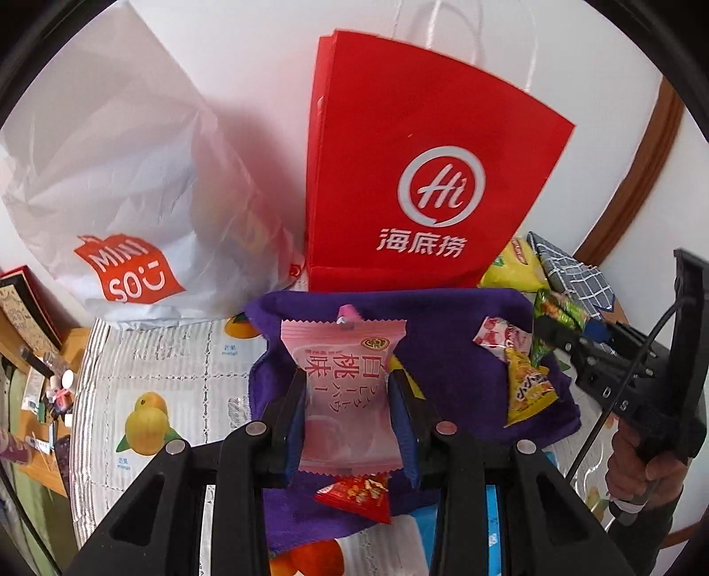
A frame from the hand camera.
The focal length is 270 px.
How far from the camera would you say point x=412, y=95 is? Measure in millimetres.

About 144 mm

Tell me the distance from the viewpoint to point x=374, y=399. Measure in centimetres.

About 10.8 cm

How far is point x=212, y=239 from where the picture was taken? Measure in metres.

About 0.180 m

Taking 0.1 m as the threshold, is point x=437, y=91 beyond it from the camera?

Yes

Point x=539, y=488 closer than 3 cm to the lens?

No

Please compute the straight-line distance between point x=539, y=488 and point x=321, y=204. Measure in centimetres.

About 22.8 cm

